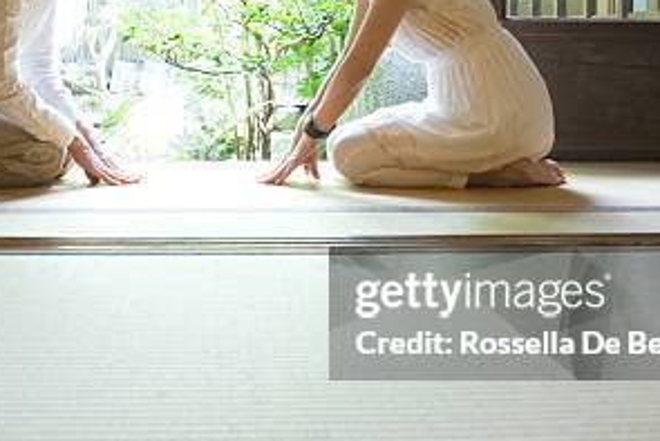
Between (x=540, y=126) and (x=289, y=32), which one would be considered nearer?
(x=540, y=126)

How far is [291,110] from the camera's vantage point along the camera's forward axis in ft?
14.9

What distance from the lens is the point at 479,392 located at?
1005mm

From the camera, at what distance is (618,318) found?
4.28 ft

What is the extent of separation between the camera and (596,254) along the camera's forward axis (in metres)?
1.70

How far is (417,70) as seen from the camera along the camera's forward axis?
4141 millimetres

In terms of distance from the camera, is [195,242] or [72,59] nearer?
[195,242]

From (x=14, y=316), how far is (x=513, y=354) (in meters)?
0.59

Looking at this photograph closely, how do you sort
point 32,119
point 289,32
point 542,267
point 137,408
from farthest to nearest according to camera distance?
1. point 289,32
2. point 32,119
3. point 542,267
4. point 137,408

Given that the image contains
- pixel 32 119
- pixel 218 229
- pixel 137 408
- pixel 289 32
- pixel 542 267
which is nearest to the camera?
pixel 137 408

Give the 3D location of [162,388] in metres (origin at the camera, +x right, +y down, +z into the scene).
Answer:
(-0.16, 0.16, 1.00)

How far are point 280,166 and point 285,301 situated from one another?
56.2 inches

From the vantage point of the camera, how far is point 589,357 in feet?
3.76

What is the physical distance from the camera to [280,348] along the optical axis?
1.14 metres

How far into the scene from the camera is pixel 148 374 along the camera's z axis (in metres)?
1.04

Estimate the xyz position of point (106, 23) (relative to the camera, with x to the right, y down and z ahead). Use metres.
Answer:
(-1.06, -0.93, 4.77)

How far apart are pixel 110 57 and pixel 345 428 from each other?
4145 millimetres

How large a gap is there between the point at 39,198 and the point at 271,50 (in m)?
2.14

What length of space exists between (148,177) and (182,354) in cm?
180

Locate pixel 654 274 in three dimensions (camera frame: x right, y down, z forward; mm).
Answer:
(463, 75, 1561)

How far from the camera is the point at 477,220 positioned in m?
2.10

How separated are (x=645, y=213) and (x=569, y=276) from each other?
78 cm

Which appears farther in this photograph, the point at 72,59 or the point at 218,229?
the point at 72,59
